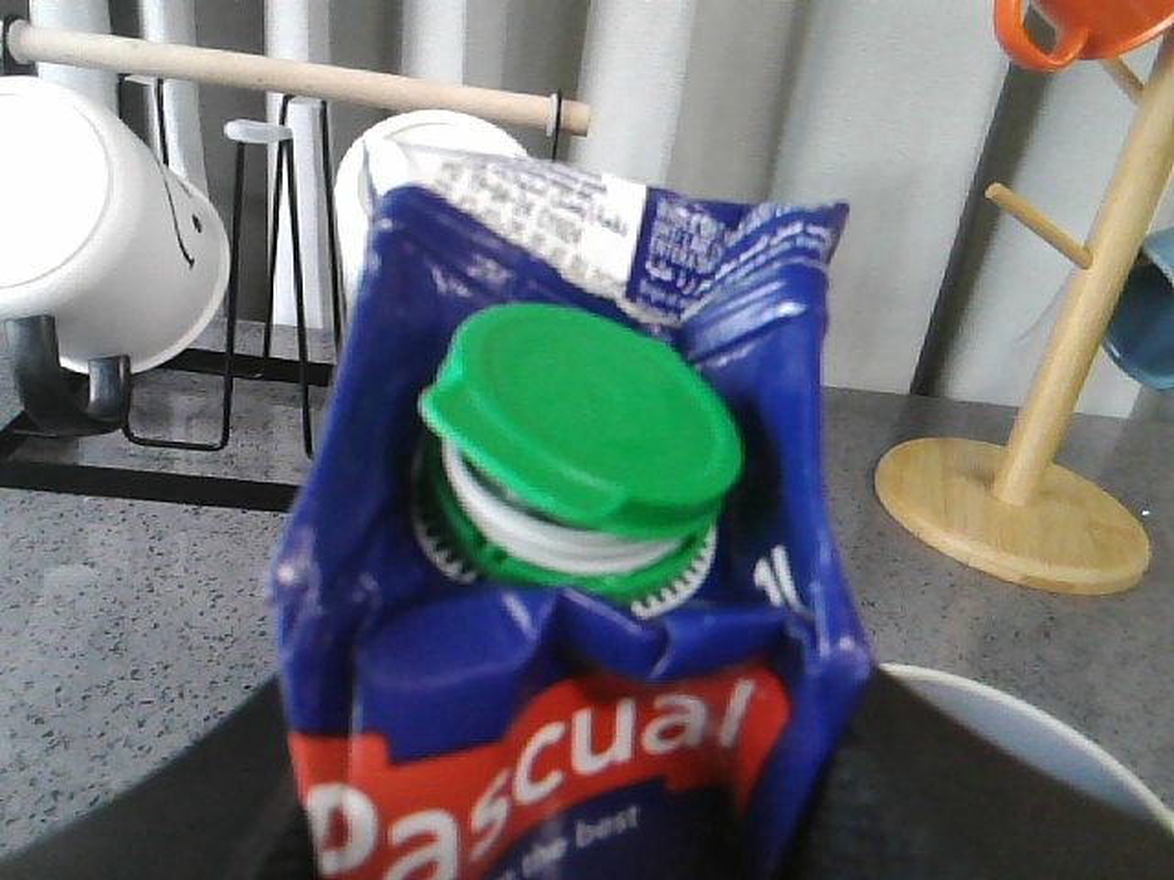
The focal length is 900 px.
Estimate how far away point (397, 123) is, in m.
0.333
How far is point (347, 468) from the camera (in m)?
0.080
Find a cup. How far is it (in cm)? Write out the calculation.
Position in the image: (112, 242)
Edge pixels: (114, 114), (114, 356)
Apparent size = 356 - 114 = 242 px
Physical size: about 8.5 cm
Depth = focal length * physical size / apparent size = 900 * 8.5 / 242 = 31.6 cm
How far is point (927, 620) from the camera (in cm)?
39.4
